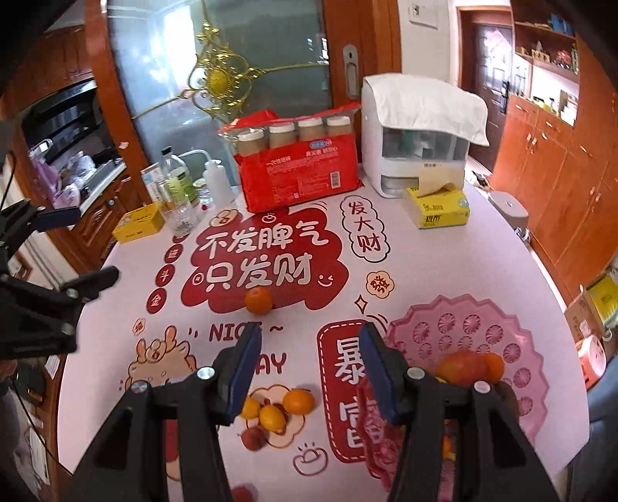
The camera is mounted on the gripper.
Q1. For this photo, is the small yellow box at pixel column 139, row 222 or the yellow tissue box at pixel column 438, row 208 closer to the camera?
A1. The yellow tissue box

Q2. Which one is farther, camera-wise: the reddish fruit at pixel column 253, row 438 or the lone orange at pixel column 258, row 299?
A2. The lone orange

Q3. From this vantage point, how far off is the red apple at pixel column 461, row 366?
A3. ~8.8 inches

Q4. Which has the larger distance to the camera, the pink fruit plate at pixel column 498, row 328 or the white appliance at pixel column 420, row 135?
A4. The white appliance

